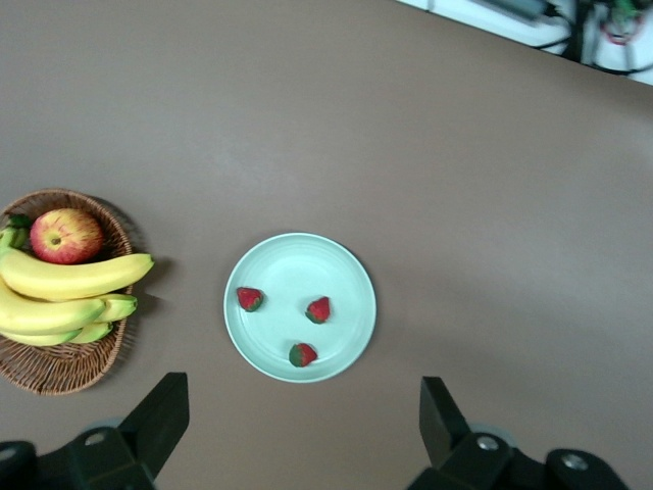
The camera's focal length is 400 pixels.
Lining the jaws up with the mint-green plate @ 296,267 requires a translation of 3.5 centimeters left and 0.4 centimeters up.
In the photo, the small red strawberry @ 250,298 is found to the left of the gripper.
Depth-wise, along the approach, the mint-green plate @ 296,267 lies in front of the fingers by 37.4 centimeters.
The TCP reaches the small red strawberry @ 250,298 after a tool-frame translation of 9.4 centimeters left, 3.3 centimeters down and 35.3 centimeters forward.
